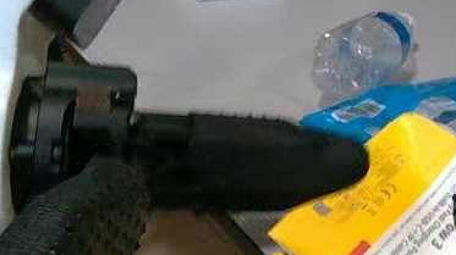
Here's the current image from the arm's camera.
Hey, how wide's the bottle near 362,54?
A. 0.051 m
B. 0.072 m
A

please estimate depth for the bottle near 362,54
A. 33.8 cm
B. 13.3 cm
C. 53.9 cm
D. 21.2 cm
A

